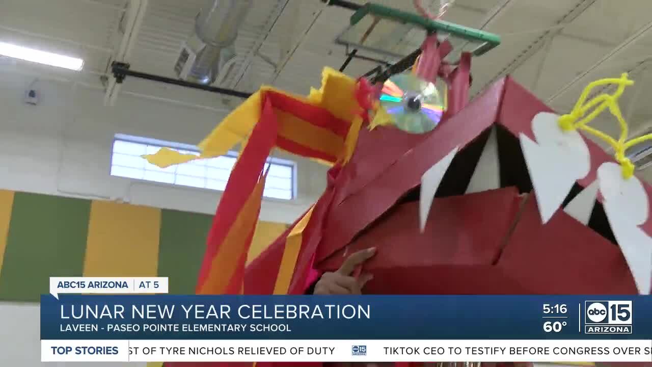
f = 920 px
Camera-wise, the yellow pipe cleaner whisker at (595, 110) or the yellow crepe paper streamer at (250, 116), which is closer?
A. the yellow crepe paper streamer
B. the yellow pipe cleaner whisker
B
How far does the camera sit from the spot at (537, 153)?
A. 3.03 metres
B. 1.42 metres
B
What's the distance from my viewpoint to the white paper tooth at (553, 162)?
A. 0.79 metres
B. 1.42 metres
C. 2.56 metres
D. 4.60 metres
B
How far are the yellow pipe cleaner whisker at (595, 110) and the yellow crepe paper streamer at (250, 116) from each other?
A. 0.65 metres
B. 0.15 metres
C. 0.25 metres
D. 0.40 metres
A
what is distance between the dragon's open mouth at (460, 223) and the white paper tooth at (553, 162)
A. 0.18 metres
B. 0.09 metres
A
